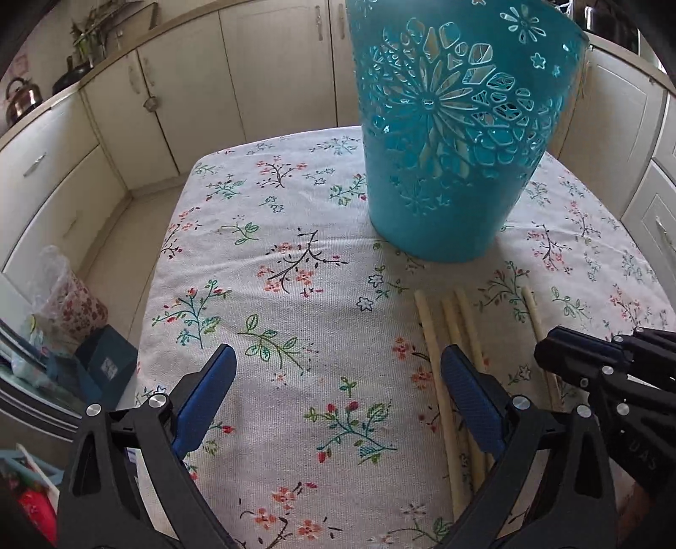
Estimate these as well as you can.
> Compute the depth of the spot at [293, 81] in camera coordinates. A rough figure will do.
Looks like 29 inches.
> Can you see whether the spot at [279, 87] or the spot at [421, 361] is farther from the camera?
The spot at [279, 87] is farther.
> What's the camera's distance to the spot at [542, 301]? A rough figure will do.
Its depth is about 5 inches.
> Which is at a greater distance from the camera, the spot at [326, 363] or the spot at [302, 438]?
My answer is the spot at [326, 363].
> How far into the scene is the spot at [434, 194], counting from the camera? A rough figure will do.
5 inches from the camera.
